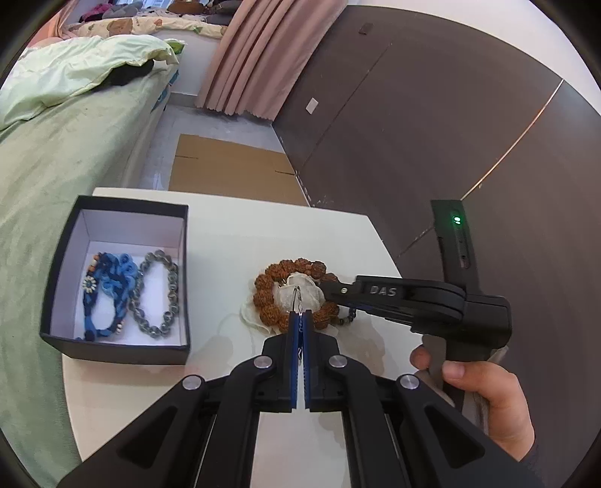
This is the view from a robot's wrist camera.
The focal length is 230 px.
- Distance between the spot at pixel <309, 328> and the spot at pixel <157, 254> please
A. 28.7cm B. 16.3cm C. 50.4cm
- B.
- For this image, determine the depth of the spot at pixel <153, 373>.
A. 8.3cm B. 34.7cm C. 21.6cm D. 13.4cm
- D.
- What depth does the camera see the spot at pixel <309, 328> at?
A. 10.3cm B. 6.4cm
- A.
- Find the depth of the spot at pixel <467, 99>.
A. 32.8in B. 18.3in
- B.
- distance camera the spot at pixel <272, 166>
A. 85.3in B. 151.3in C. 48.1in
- C.
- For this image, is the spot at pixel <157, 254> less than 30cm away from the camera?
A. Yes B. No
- A.
